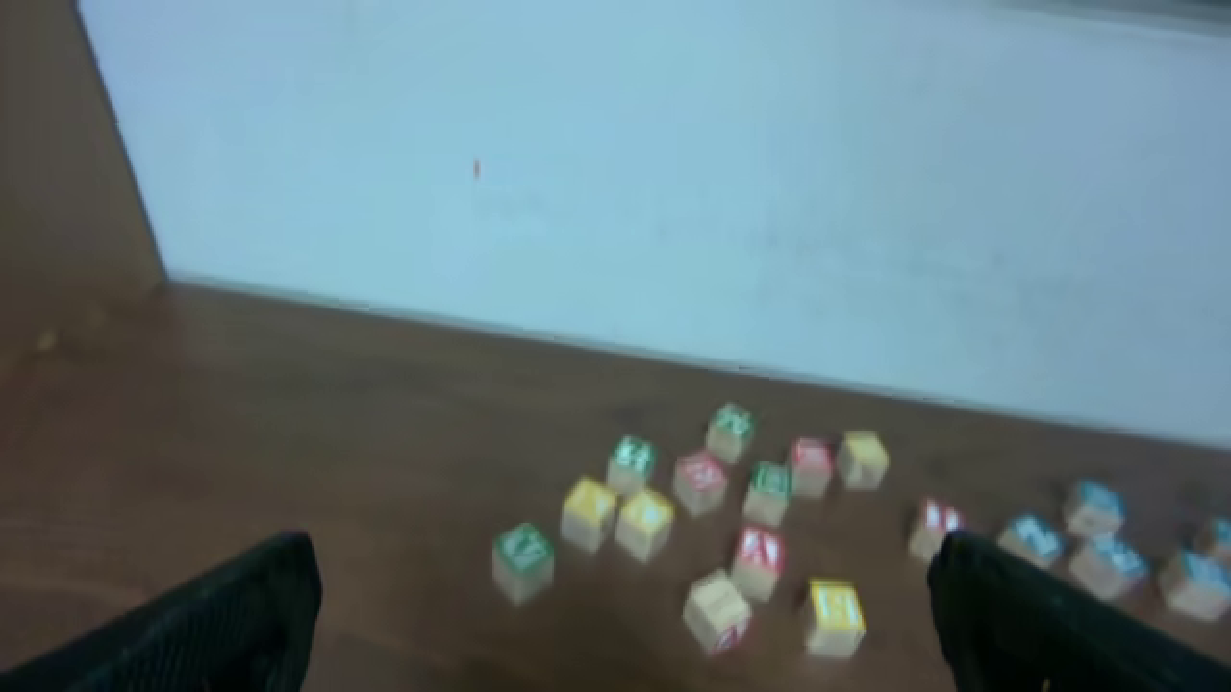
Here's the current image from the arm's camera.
**Question:** Tell me how wide the cream cube at (591, 502) is. Use a full sentence.
**Answer:** The true width of the cream cube at (591, 502) is 0.035 m.

**Question:** Find the depth of the cream cube at (591, 502). Use a full sentence.
**Answer:** The scene depth at the cream cube at (591, 502) is 0.443 m.

